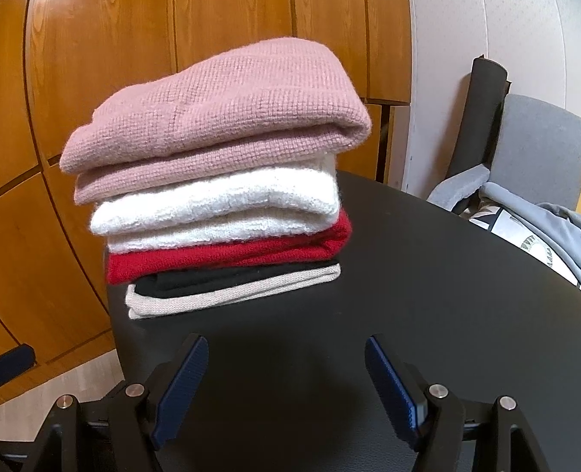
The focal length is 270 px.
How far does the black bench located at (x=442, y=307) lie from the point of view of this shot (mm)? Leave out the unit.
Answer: 277
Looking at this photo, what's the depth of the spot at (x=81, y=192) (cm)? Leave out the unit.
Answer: 18.1
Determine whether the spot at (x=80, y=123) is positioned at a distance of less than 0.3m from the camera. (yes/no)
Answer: No.
